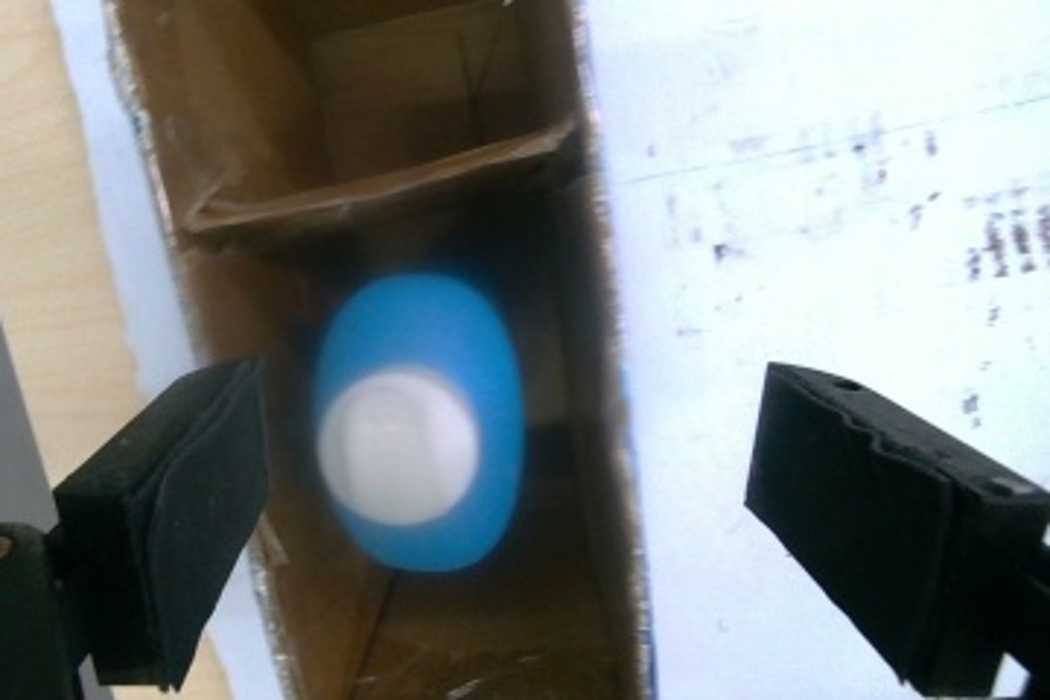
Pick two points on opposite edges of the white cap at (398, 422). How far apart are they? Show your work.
True size ≈ 3.2 cm
Edges: (398, 368), (398, 523)
Size in pixels = 523 - 368 = 155 px
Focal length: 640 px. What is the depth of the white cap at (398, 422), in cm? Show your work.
Distance from the camera = focal length * true size / size in pixels = 640 * 3.2 / 155 = 13.2 cm
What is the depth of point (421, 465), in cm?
13.0
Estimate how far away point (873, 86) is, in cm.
28.5
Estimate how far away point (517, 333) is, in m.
0.315
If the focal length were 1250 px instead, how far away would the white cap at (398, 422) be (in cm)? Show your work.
Distance from the camera = focal length * true size / size in pixels = 1250 * 3.2 / 155 = 25.8 cm
